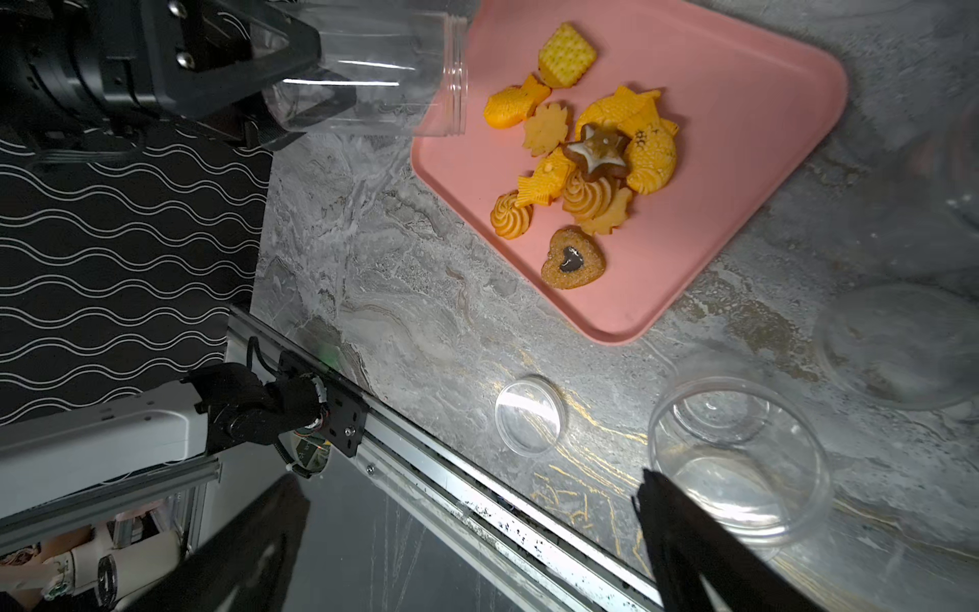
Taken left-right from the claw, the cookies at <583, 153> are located 0.078 m right.
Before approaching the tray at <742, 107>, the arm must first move 0.183 m right and 0.093 m up.
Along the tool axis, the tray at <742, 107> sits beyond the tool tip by 0.205 m.
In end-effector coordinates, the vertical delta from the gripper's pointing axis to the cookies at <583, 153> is 0.065 m up.
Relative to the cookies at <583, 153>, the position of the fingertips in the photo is lower.
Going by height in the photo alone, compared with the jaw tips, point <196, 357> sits higher.
